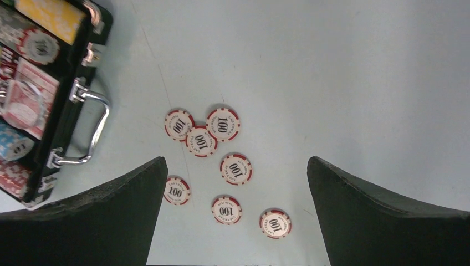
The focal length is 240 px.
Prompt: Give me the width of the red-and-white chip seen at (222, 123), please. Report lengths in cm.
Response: 4.0

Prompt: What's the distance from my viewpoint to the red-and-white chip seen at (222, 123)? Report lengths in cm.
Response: 28.4

